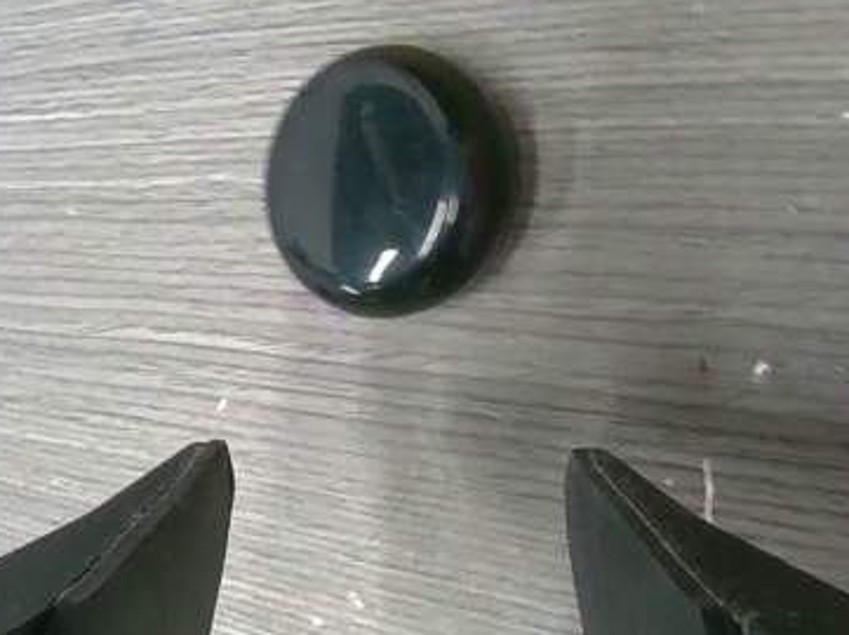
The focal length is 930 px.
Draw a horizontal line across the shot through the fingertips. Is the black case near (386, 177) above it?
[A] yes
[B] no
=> A
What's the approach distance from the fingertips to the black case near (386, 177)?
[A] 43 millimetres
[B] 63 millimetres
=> A
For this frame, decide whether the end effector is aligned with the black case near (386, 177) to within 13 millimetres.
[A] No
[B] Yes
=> A
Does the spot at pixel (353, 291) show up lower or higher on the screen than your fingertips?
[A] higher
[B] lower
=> A
